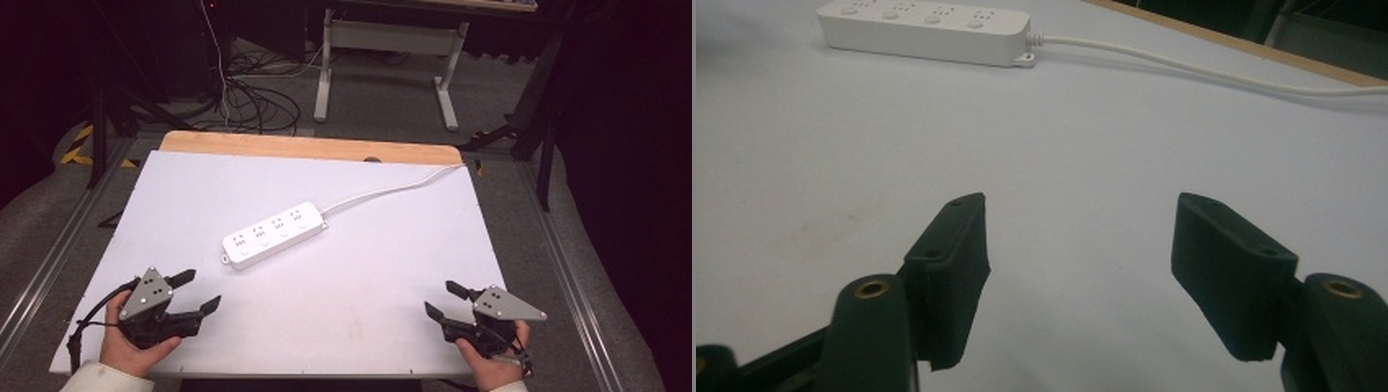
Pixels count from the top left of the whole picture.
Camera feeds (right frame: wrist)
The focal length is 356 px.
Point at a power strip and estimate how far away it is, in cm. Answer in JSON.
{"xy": [925, 31], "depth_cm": 33.0}
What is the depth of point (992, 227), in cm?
20.0
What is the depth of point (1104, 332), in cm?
15.9
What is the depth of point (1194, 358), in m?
0.152
